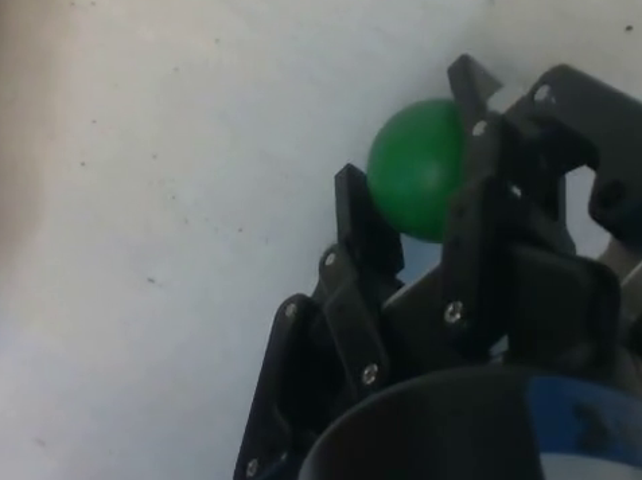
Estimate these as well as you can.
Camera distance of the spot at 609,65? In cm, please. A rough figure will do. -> The spot at 609,65 sits about 28 cm away.
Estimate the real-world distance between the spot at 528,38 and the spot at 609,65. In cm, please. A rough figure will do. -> 3 cm
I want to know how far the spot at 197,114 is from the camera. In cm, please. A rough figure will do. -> I'd say 30 cm.
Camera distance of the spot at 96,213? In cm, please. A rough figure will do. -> Around 32 cm.
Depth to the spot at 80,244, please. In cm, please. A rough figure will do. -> Looks like 33 cm.
